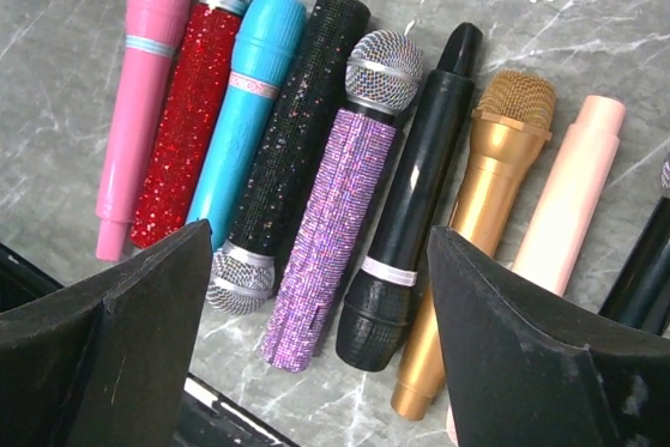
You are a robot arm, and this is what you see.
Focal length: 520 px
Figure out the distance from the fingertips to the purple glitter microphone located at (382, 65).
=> 0.199 m.
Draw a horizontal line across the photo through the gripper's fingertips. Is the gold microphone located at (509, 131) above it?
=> Yes.
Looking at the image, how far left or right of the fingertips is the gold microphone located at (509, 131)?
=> Right by 0.108 m.
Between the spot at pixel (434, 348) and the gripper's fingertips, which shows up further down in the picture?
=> The spot at pixel (434, 348).
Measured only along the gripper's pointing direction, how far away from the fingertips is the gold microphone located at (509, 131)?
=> 0.136 m.
